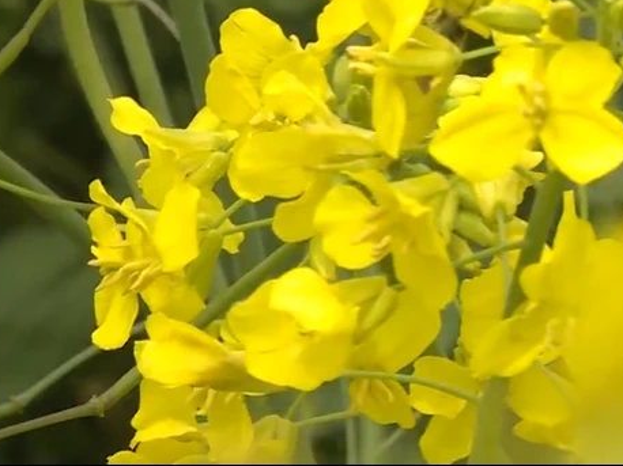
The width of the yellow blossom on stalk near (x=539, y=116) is 0.017 metres.
